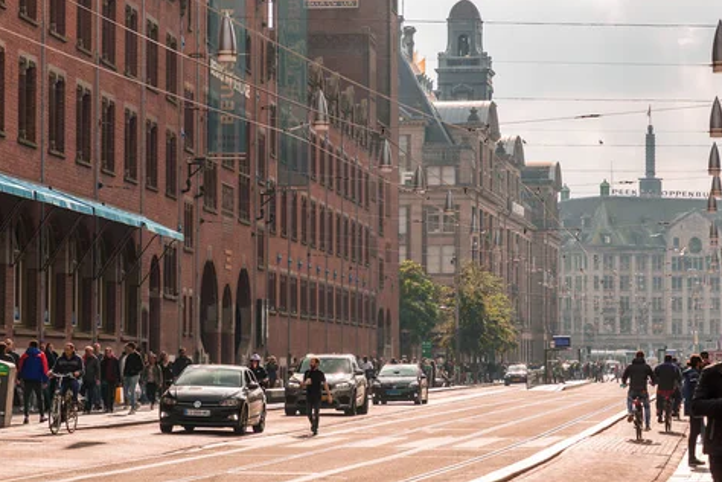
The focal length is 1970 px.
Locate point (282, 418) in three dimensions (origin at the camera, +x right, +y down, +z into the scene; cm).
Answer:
(-201, 454, 5028)

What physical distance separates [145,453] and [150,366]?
25477 millimetres

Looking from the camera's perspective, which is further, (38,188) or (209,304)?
(209,304)

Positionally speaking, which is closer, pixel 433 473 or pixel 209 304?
pixel 433 473

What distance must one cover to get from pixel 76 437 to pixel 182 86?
31.6 meters

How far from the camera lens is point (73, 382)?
38.3 m

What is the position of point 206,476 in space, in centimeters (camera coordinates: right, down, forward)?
(-192, 293, 2444)

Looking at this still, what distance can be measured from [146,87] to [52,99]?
9.87m

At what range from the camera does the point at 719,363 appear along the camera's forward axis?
44.3 feet

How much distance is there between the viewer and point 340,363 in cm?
5418

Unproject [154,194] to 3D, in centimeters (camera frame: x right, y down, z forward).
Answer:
(-655, -147, 6245)

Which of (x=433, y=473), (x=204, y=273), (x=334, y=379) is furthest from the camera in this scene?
(x=204, y=273)

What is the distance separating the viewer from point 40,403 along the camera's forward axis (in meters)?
41.5

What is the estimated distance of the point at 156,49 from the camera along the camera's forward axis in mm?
62780

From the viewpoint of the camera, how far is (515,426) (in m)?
45.5

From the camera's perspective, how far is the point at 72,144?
52931mm

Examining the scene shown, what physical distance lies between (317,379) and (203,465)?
12.1 m

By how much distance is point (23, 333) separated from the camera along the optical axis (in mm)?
48319

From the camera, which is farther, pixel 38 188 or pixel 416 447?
pixel 38 188

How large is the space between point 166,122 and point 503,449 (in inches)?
1286

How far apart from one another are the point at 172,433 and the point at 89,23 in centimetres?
1976

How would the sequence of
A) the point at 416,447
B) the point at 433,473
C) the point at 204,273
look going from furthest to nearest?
the point at 204,273 → the point at 416,447 → the point at 433,473

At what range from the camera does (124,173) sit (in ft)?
192
